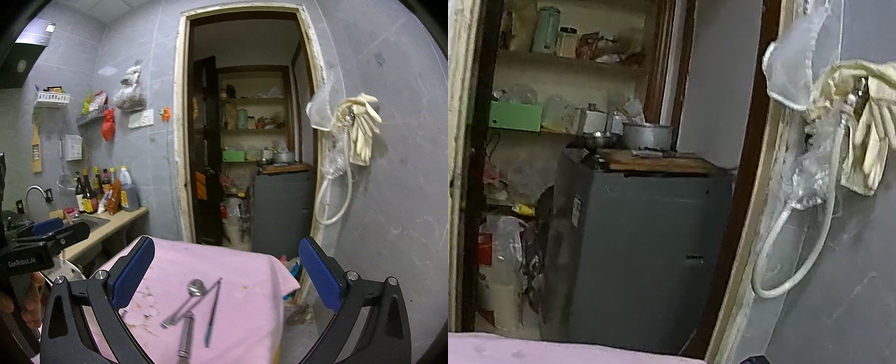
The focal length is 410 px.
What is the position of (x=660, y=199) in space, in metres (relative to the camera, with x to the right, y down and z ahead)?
(-0.035, 0.053, 1.246)

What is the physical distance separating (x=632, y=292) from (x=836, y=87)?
2.846 ft

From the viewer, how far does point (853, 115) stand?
2.507ft

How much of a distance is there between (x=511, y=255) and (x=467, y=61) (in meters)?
1.100

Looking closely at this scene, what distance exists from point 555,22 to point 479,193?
94.7 centimetres

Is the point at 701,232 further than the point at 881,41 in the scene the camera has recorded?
Yes

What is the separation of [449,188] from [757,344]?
33.15 inches

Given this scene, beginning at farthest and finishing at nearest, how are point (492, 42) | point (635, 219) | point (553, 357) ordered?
1. point (492, 42)
2. point (635, 219)
3. point (553, 357)

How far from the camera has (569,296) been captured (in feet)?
4.059

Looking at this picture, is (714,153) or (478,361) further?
(714,153)

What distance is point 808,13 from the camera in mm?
879

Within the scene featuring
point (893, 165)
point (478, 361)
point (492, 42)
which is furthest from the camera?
point (492, 42)

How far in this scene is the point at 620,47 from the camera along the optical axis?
202.8cm

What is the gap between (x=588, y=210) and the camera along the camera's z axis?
115.8 centimetres

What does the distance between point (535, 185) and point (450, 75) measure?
1.371 meters

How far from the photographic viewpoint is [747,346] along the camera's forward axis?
1.013 meters

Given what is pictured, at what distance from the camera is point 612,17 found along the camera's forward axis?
2020mm

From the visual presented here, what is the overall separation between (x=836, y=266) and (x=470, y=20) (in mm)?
902

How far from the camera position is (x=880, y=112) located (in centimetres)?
70.7

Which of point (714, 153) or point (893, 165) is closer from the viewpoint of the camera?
point (893, 165)

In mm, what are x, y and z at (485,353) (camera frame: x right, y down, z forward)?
(-218, 205, 423)

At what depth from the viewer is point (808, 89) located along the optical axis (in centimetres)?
84.3

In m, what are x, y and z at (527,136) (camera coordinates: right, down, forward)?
(-0.707, -0.239, 1.960)
